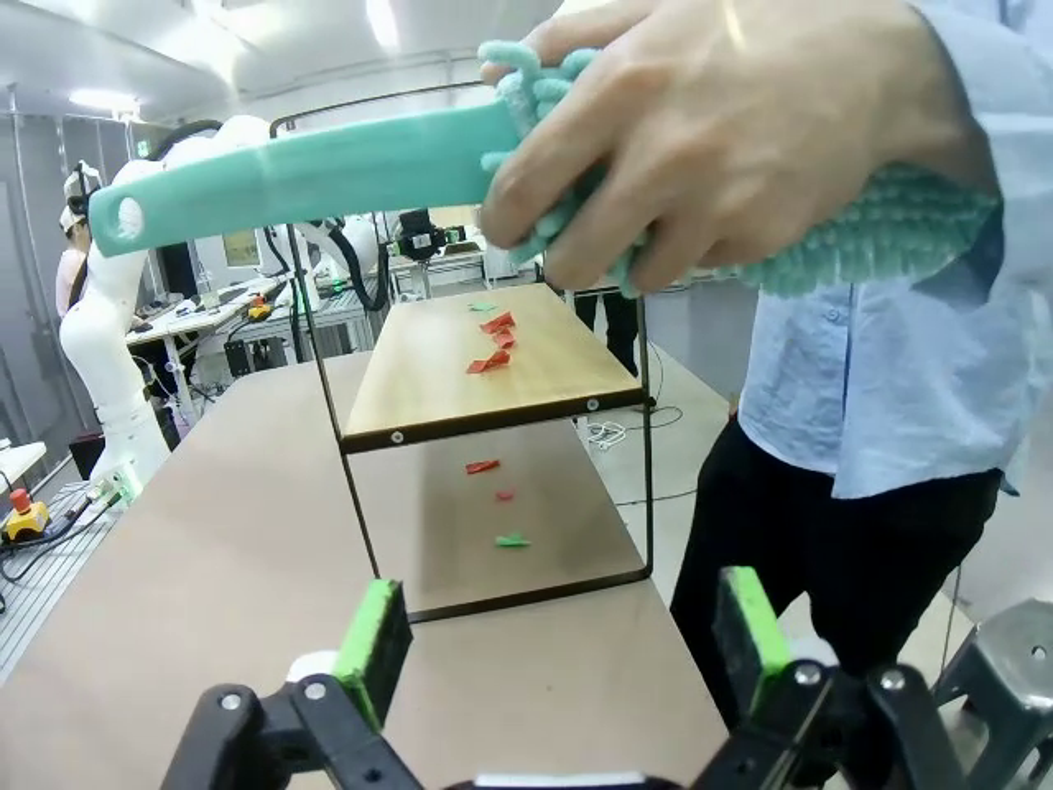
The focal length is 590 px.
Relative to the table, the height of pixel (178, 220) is 31.1 centimetres.
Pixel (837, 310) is 16.0 centimetres above the table.
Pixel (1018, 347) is 15.7 centimetres above the table.
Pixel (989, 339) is 16.1 centimetres above the table.
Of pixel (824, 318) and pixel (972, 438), pixel (824, 318) is higher.
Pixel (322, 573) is 0.0 centimetres above the table.
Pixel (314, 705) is 22.2 centimetres above the table.
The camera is 30.1 centimetres above the table.
